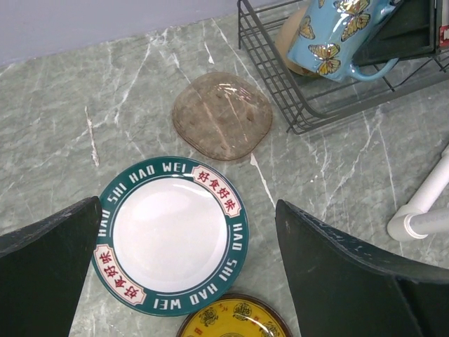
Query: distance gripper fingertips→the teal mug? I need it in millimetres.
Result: The fingertips are 312 mm from the teal mug.
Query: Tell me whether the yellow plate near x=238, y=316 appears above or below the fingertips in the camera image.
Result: The yellow plate near x=238, y=316 appears below the fingertips in the camera image.
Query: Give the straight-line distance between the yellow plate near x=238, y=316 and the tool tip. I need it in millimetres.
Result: The fingertips are 288 mm from the yellow plate.
